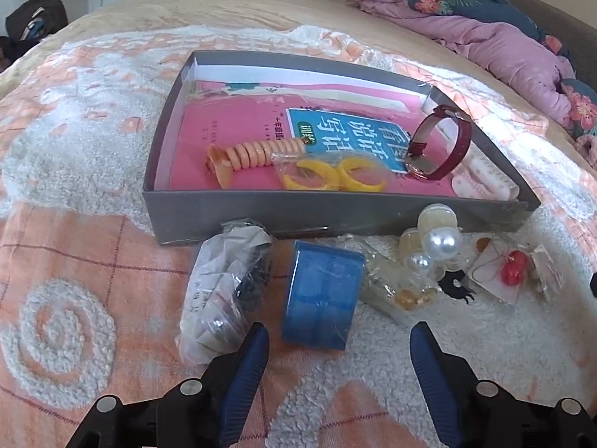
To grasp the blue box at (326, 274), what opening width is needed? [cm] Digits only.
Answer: 2.8
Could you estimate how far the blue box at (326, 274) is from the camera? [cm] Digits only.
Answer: 12.3
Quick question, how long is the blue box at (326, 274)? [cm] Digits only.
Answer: 4.4
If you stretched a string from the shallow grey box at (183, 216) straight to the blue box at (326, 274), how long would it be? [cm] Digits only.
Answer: 7.7
